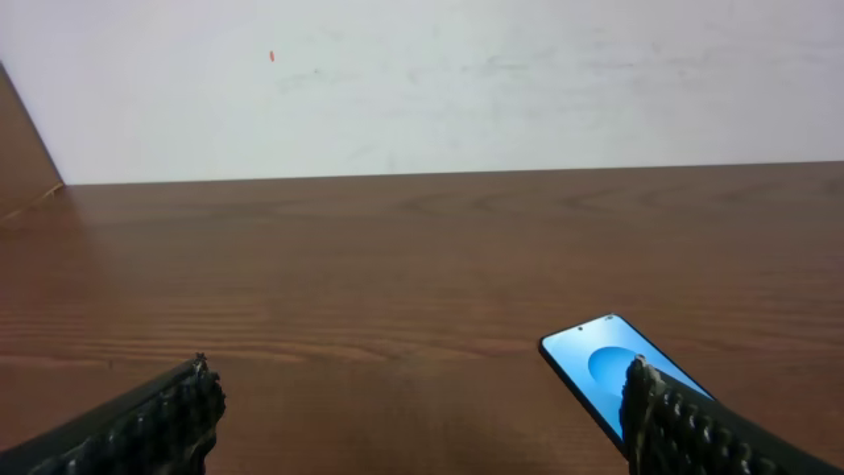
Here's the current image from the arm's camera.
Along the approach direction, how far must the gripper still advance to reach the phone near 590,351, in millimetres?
About 172 mm.
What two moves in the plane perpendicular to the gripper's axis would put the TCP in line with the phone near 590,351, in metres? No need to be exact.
Move 0.12 m right and 0.14 m down.
